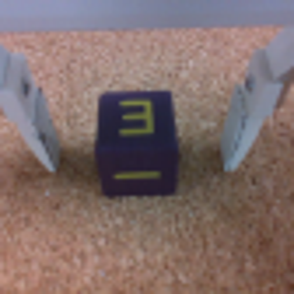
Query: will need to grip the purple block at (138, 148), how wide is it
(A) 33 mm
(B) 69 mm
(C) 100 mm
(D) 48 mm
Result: A
